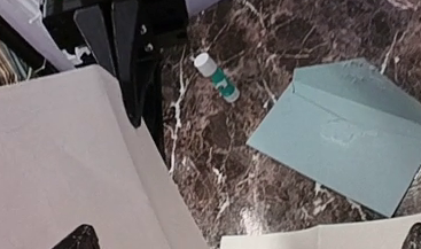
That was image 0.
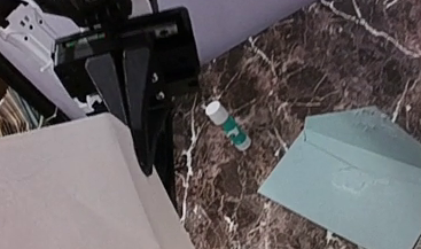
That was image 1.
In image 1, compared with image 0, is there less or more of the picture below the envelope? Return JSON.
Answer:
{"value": "less"}
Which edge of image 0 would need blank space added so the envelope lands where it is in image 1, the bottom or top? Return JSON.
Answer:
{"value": "top"}
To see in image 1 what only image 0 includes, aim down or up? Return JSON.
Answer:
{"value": "down"}
